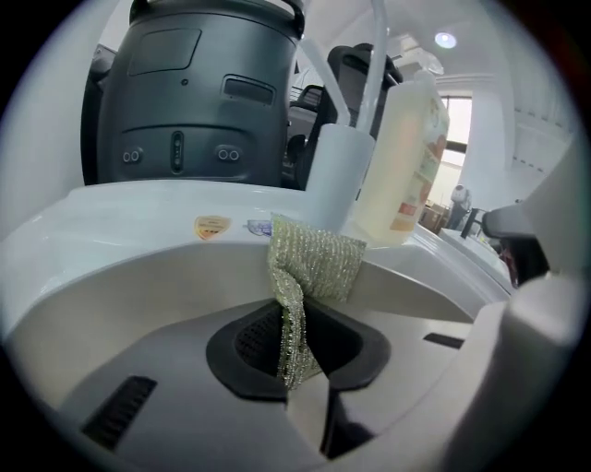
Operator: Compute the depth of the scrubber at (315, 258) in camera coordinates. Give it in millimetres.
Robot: 110 mm.
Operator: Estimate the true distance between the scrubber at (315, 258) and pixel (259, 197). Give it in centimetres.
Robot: 12 cm.
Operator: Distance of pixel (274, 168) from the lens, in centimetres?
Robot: 36 cm.
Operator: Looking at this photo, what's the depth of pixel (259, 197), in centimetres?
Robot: 18 cm.
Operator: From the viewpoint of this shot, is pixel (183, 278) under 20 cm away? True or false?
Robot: True.
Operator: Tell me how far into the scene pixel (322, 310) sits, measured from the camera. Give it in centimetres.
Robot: 8 cm.
